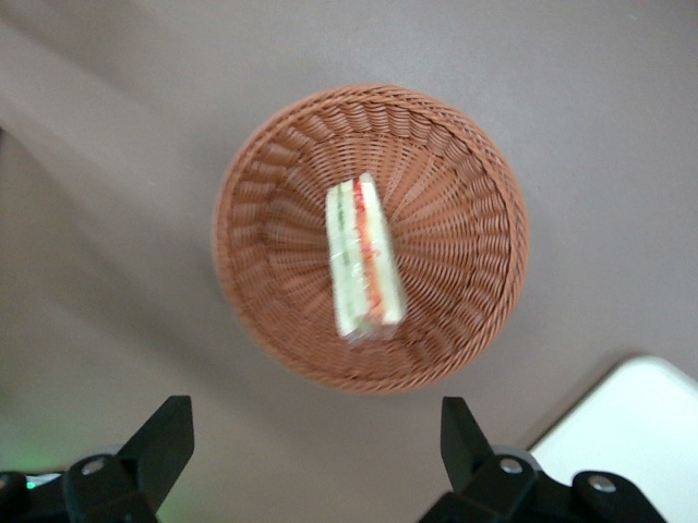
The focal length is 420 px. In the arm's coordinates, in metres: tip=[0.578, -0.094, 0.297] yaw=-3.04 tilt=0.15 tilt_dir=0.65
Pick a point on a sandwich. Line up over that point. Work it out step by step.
Sandwich: pixel (362, 259)
Where the gripper would land: (366, 274)
Error right in the image ≈ -0.004 m
Error up in the image ≈ 0.010 m
Image right, in the arm's axes = (cos(yaw), sin(yaw)) = (cos(-3.04), sin(-3.04)) = (-0.995, -0.101)
Image up, in the arm's axes = (-sin(yaw), cos(yaw)) = (0.101, -0.995)
Move = error right × image right + error up × image up = -0.004 × (-0.995, -0.101) + 0.010 × (0.101, -0.995) = (0.005, -0.010) m
Goal = tip + move = (0.578, -0.094) + (0.005, -0.010) = (0.583, -0.104) m
Length of the move = √(0.005² + (-0.010)²) = 0.011 m
Already lined up (within 0.02 m)? 0.011 < 0.02, so yes
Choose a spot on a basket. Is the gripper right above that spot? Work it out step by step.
Basket: pixel (458, 196)
Where the gripper would land: (366, 274)
Error right in the image ≈ 0.082 m
Error up in the image ≈ 0.056 m
Image right, in the arm's axes = (cos(yaw), sin(yaw)) = (cos(-3.04), sin(-3.04)) = (-0.995, -0.101)
Image up, in the arm's axes = (-sin(yaw), cos(yaw)) = (0.101, -0.995)
Move = error right × image right + error up × image up = 0.082 × (-0.995, -0.101) + 0.056 × (0.101, -0.995) = (-0.076, -0.064) m
Goal = tip + move = (0.578, -0.094) + (-0.076, -0.064) = (0.502, -0.158) m
Length of the move = √((-0.076)² + (-0.064)²) = 0.099 m
Lined up (within 0.02 m)? 0.099 ≥ 0.02, so no
